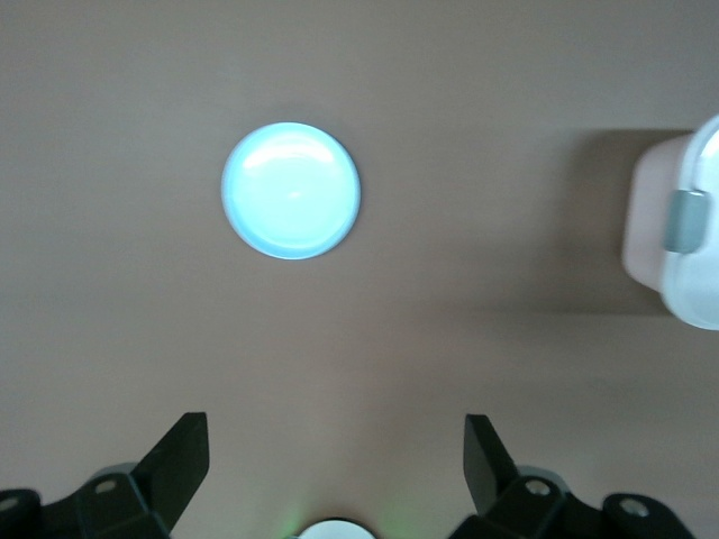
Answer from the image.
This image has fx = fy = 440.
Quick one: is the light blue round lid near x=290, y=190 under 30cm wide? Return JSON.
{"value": true}
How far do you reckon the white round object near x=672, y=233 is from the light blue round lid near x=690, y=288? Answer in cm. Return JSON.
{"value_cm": 6.4}
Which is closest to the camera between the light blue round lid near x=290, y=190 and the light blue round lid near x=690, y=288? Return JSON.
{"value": "light blue round lid near x=690, y=288"}
